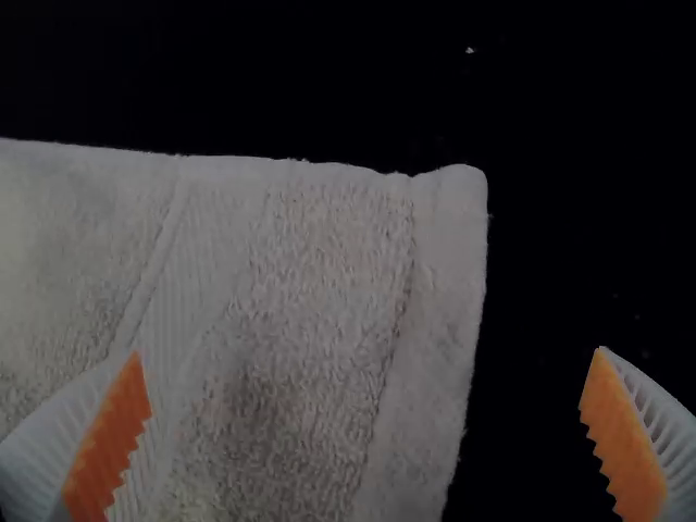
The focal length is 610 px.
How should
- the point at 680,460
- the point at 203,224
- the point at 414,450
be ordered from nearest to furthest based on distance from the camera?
1. the point at 680,460
2. the point at 414,450
3. the point at 203,224

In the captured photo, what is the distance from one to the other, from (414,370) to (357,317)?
0.061 ft

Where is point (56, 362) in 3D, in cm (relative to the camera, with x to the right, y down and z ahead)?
(-8.4, 2.5, 14.7)

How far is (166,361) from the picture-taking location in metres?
0.143

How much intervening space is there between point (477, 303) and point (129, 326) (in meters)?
0.089

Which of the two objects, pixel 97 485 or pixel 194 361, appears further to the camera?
pixel 194 361

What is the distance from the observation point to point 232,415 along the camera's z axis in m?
0.133

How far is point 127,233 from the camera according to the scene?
0.536 feet

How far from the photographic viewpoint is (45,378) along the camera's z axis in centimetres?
14.5

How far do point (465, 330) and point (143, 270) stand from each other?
3.44 inches

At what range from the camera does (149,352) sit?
14.5cm

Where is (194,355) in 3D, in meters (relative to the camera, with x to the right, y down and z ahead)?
(-0.040, 0.020, 0.142)

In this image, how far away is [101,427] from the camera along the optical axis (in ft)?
0.322

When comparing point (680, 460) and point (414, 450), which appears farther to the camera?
point (414, 450)

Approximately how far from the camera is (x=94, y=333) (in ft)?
0.493

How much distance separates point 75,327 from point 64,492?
7.9 centimetres

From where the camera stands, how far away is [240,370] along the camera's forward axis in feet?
0.452

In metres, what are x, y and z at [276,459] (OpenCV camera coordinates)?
(-0.018, 0.042, 0.127)

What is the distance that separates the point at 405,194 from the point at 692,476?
0.099m

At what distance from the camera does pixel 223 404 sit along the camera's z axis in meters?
0.135

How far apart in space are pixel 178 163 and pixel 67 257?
0.045m

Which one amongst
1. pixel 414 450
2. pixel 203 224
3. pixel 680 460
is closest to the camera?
pixel 680 460

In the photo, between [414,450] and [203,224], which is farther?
[203,224]
